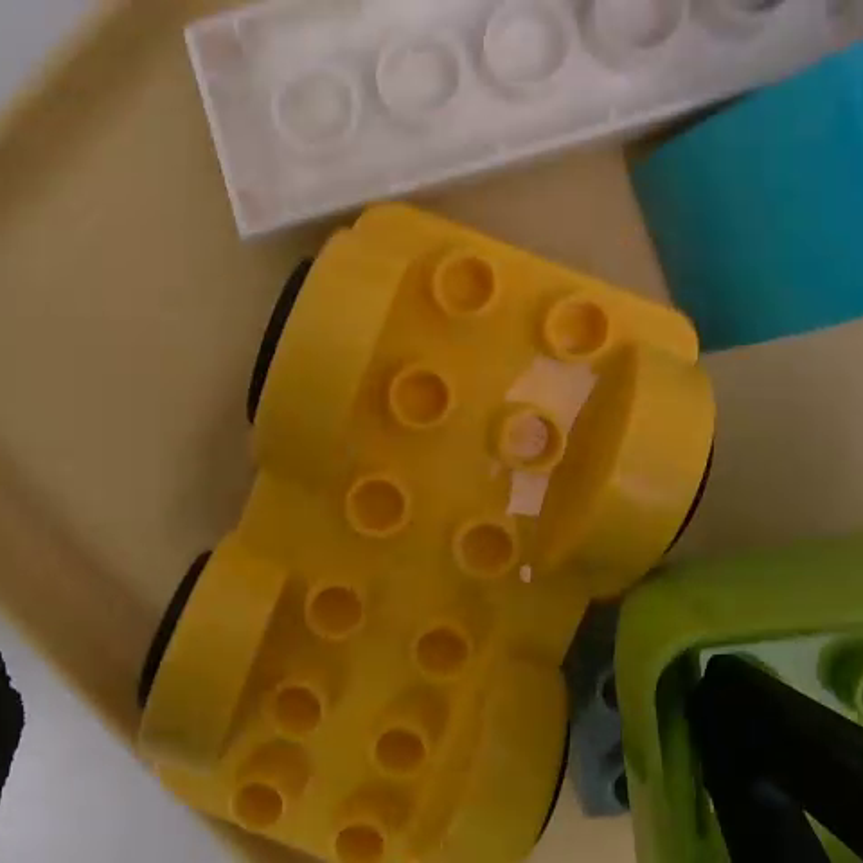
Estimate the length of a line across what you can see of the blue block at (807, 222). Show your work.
Actual size ~ 3.2 cm
Edges: (763, 89), (841, 323)
Size in pixels = sqrt((841 - 763)**2 + (323 - 89)**2) = 247 px
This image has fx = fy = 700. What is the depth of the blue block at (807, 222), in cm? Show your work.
Distance from the camera = focal length * actual size / size in pixels = 700 * 3.2 / 247 = 9.1 cm
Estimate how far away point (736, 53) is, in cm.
10.2
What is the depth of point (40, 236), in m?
0.120
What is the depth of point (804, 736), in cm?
7.2
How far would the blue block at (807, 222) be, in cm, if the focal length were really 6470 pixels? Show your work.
Distance from the camera = focal length * actual size / size in pixels = 6470 * 3.2 / 247 = 83.8 cm
